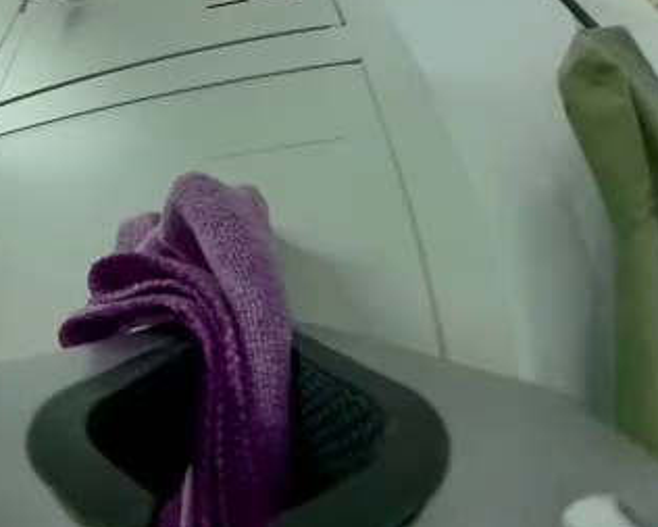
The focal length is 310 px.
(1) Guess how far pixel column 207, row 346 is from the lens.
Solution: Around 89mm.
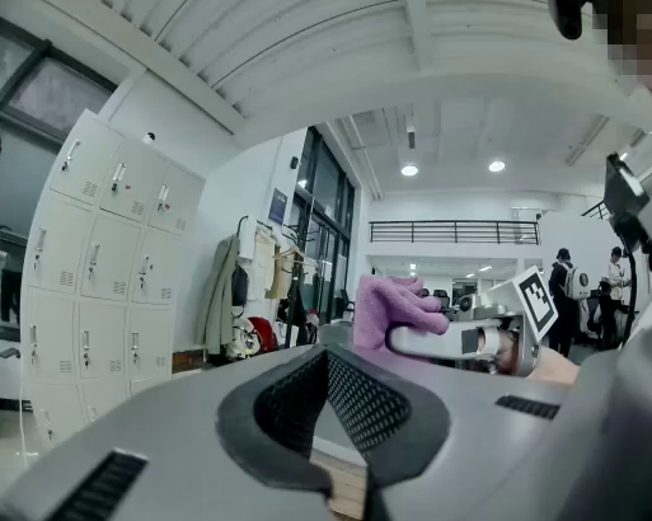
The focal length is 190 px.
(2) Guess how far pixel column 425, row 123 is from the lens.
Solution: Around 3512mm.
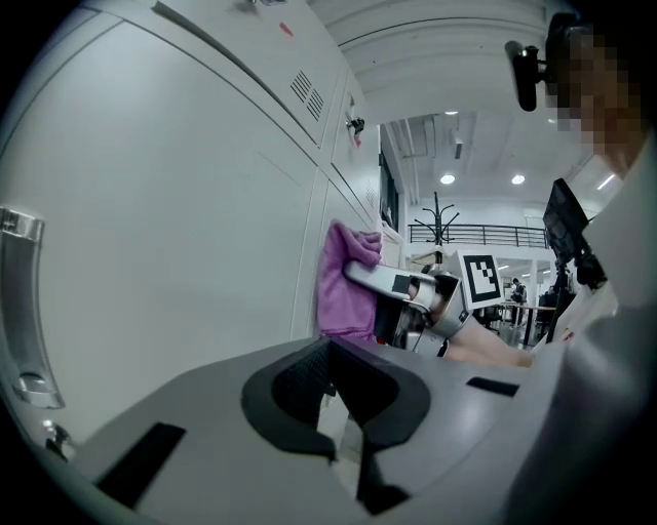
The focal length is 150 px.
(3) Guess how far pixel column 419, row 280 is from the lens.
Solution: Around 156mm.
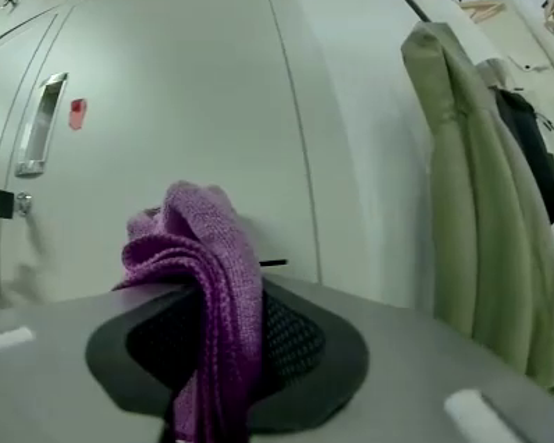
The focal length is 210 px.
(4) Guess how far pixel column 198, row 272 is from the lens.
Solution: Around 89mm.
